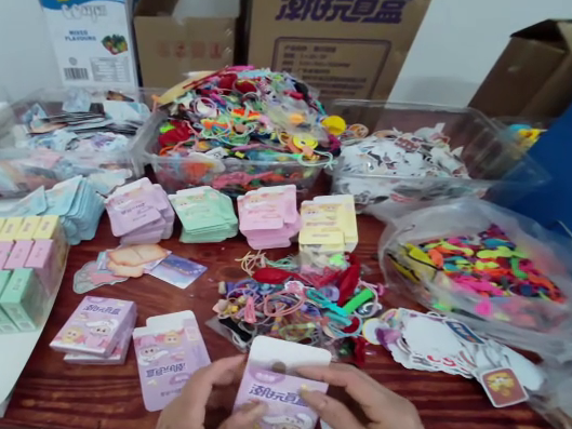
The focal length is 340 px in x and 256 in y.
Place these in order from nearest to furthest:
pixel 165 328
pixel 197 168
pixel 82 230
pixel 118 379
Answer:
pixel 118 379
pixel 165 328
pixel 82 230
pixel 197 168

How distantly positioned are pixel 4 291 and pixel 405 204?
63.1 cm

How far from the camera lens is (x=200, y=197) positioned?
1.913 feet

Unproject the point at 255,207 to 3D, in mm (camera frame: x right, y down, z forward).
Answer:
(-50, -14, 551)

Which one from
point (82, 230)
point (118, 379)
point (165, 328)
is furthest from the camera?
point (82, 230)

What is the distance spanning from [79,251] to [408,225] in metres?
0.506

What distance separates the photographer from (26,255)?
37.1 cm

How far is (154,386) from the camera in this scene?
12.60 inches

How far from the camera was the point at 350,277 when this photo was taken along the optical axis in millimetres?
469

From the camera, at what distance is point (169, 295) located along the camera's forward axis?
17.57 inches

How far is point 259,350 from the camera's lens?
26.2 cm

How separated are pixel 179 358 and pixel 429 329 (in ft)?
1.041

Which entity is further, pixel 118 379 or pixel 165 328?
pixel 165 328

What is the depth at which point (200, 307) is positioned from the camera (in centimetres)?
43.4

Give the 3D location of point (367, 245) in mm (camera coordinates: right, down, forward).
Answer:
(139, 74, 630)

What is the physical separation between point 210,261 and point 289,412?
332mm

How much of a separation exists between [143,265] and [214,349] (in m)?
0.210

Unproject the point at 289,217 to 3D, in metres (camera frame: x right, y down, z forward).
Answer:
(0.004, 0.008, 0.525)

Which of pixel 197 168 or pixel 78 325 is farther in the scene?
pixel 197 168

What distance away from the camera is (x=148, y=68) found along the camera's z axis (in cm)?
96.7

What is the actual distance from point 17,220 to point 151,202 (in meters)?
0.196

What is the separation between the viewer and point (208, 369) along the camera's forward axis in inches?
8.96
